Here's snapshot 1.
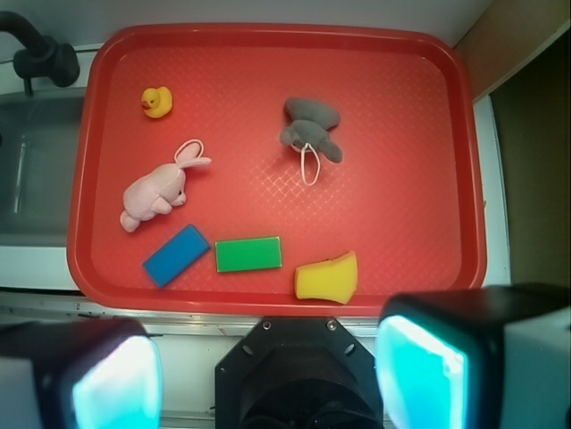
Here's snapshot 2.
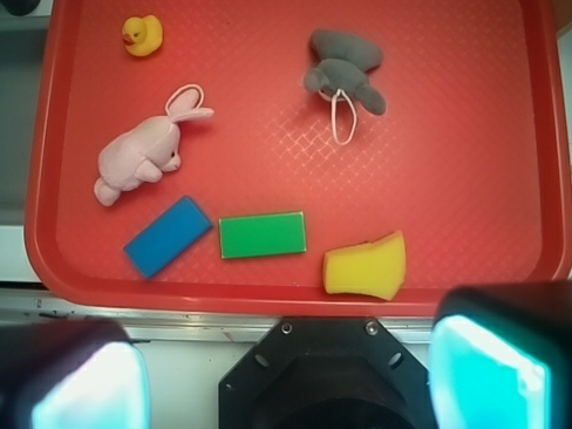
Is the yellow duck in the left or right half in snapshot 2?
Left
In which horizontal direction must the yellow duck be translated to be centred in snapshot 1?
Right
